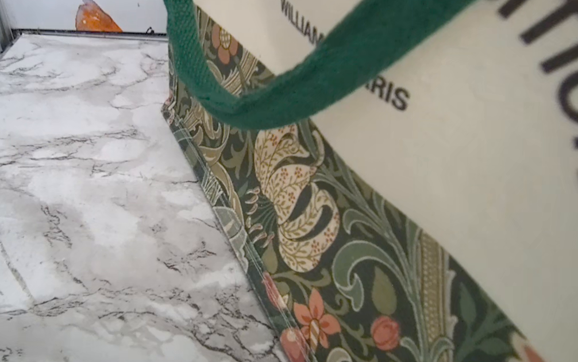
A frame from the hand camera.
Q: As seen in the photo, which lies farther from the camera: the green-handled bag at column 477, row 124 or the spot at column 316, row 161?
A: spot at column 316, row 161
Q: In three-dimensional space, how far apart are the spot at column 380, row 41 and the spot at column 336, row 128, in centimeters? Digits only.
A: 4.5
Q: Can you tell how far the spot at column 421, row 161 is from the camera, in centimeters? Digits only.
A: 12.0
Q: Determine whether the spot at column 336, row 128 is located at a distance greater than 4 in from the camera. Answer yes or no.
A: yes
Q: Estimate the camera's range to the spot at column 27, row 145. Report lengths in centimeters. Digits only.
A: 26.8
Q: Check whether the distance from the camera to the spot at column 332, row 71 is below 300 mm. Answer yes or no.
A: yes
